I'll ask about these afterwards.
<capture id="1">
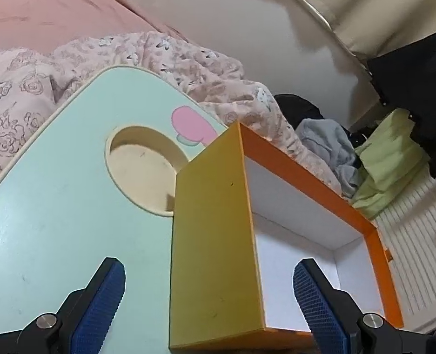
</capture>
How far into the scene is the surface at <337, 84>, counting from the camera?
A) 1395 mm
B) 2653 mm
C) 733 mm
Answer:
A) 1395 mm
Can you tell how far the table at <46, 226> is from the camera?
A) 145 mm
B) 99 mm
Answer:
A) 145 mm
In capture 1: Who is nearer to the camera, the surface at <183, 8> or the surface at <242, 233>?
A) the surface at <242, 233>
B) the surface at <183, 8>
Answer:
A) the surface at <242, 233>
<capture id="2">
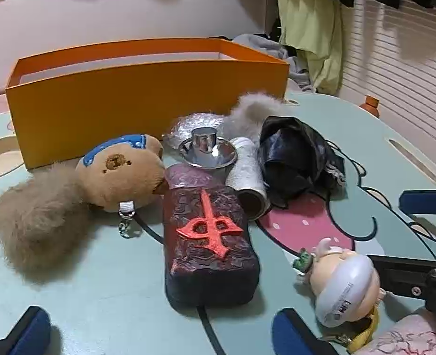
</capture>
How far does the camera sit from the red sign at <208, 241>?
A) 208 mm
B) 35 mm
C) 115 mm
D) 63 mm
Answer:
C) 115 mm
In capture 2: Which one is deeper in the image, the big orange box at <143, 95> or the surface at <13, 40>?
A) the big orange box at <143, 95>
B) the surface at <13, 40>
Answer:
B) the surface at <13, 40>
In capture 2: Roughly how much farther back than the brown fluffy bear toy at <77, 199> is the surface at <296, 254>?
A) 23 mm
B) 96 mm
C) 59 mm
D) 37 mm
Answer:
A) 23 mm
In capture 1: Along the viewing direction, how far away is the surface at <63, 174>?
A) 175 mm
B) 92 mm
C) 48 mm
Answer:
A) 175 mm
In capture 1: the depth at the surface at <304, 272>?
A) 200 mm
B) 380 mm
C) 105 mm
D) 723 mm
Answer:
C) 105 mm
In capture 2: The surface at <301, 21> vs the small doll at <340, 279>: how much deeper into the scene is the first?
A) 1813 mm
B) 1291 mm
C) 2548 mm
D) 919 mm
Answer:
D) 919 mm
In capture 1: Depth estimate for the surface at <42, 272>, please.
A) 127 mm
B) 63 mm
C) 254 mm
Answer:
A) 127 mm
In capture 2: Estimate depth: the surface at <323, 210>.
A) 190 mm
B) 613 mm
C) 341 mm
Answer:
A) 190 mm
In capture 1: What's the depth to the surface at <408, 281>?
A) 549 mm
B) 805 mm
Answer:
B) 805 mm
